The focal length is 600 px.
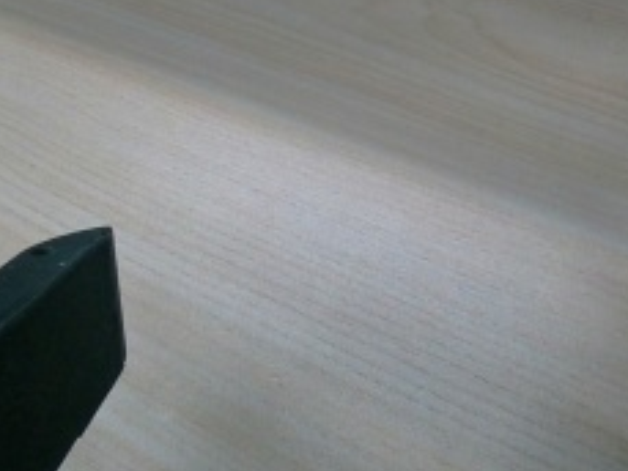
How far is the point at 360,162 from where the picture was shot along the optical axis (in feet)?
0.482

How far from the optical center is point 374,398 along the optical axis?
0.376ft

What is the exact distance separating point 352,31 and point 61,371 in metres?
0.137

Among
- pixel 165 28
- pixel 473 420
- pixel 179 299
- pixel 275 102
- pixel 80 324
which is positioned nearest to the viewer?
pixel 80 324

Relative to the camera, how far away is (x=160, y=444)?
0.114m

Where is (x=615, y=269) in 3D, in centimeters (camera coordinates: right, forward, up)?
(6.5, 12.4, -0.7)

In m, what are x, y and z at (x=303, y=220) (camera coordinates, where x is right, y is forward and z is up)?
(-0.002, 0.139, 0.004)

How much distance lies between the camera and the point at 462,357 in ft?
0.384

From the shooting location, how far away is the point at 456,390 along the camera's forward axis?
114 mm

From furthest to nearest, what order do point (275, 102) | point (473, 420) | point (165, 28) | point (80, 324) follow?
point (165, 28) > point (275, 102) > point (473, 420) > point (80, 324)

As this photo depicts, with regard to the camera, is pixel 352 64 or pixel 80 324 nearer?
pixel 80 324

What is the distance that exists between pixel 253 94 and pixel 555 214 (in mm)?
85

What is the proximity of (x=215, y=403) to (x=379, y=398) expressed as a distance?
0.032 metres

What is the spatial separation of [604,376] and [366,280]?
0.166 ft

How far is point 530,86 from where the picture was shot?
15.7 cm

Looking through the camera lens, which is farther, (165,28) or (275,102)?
(165,28)

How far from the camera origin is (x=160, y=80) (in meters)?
0.170

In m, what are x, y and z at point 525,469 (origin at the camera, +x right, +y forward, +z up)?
(0.037, 0.105, -0.041)

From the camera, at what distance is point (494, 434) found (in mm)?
109

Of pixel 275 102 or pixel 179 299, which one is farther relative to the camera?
pixel 275 102

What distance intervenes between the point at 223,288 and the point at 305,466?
4.1cm

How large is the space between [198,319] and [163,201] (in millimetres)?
34

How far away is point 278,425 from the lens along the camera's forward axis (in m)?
0.113
